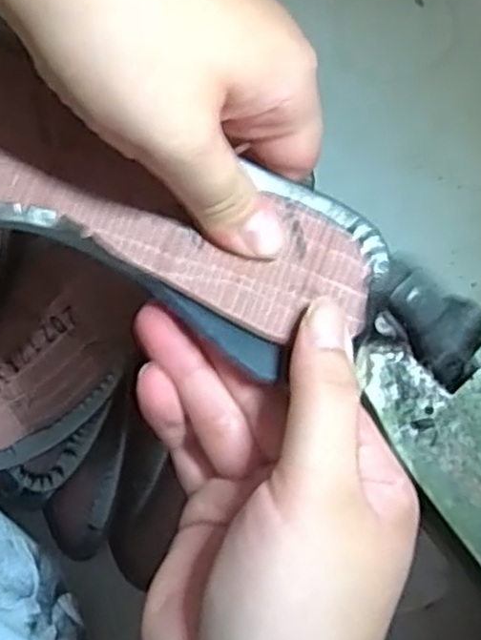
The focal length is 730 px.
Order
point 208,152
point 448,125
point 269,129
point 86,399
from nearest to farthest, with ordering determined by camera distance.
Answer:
point 208,152, point 269,129, point 86,399, point 448,125

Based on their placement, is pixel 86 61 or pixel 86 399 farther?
pixel 86 399

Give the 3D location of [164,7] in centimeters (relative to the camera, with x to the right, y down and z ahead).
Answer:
(-1.9, -7.8, 18.0)

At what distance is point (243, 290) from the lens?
236mm

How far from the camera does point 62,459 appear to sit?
0.366 metres

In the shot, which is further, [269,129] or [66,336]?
[66,336]

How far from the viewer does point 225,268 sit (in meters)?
0.237

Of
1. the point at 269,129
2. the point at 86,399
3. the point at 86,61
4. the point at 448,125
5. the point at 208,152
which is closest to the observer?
the point at 86,61

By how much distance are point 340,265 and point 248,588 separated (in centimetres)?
10.5

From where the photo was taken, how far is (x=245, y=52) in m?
0.193

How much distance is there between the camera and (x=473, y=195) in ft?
1.437

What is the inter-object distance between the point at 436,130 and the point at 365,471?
0.944ft

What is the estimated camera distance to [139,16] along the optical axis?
177mm

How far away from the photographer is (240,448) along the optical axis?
0.788 feet

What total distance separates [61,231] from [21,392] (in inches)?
5.36

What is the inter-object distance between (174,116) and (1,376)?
19.4 centimetres

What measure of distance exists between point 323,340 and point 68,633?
0.207 metres

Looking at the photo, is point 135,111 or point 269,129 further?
point 269,129

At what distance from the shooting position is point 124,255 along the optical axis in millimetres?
230

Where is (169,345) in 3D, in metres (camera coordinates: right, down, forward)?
(-0.023, 0.008, 0.233)

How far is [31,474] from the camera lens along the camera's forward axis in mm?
373

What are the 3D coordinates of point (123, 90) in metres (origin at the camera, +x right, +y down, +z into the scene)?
(-0.029, -0.058, 0.183)
